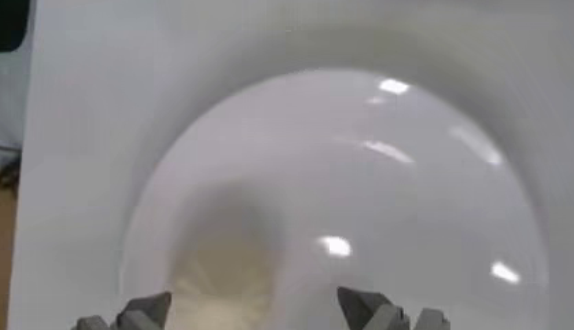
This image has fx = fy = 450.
Say how far the bun located at (221, 272) is from the spot at pixel (361, 15). [centimetres]
Close to 23.3 cm.

Say how far the spot at pixel (44, 211) is from the spot at pixel (350, 13). [centimetres]
Close to 29.0 cm.

Say how far the spot at pixel (177, 87) is from the spot at pixel (88, 191). [centimetres]
Close to 10.8 cm.

Say how far the spot at pixel (560, 110) is from the spot at pixel (563, 25). [centimetres]
Close to 7.1 cm.

